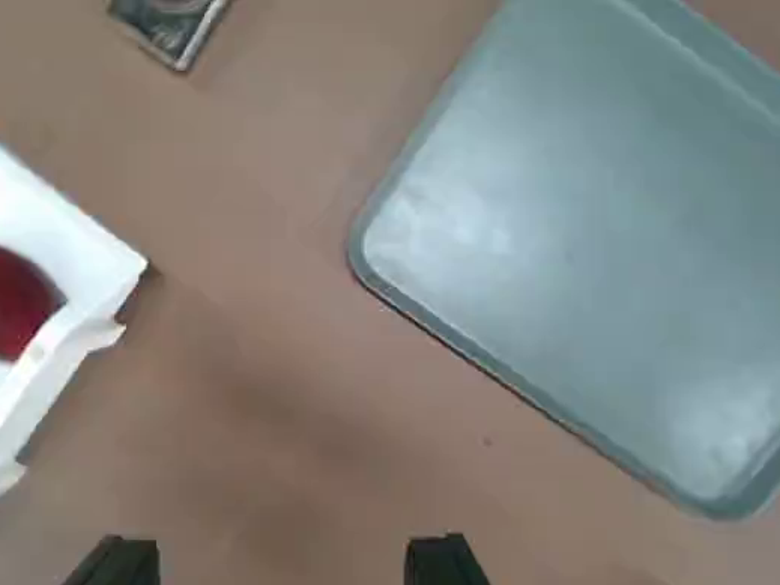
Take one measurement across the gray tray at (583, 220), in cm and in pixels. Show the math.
Real size ≈ 25.7 cm
Edges: (531, 402), (766, 66)
Apparent size = sqrt((766 - 531)^2 + (402 - 66)^2) = 410 px
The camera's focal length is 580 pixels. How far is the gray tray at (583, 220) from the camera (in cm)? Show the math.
Depth = focal length * real size / apparent size = 580 * 25.7 / 410 = 36.4 cm
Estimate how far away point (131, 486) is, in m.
0.438
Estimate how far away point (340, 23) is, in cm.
37.7
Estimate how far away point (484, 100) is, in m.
0.379
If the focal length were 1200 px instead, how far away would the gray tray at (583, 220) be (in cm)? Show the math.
Depth = focal length * real size / apparent size = 1200 * 25.7 / 410 = 75.2 cm
